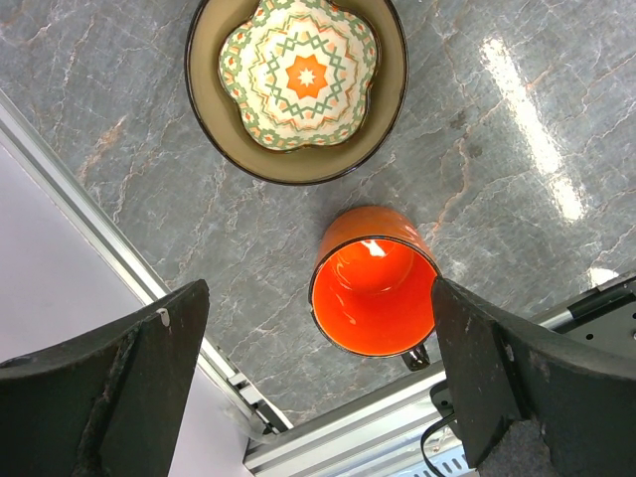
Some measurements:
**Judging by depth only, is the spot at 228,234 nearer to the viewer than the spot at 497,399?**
no

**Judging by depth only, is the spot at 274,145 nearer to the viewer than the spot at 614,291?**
yes

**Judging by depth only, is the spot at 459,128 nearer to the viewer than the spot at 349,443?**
yes

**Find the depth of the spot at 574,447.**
6.6 centimeters

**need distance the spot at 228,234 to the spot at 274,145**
10.4 centimeters

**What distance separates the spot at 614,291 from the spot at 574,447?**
33.6 centimeters

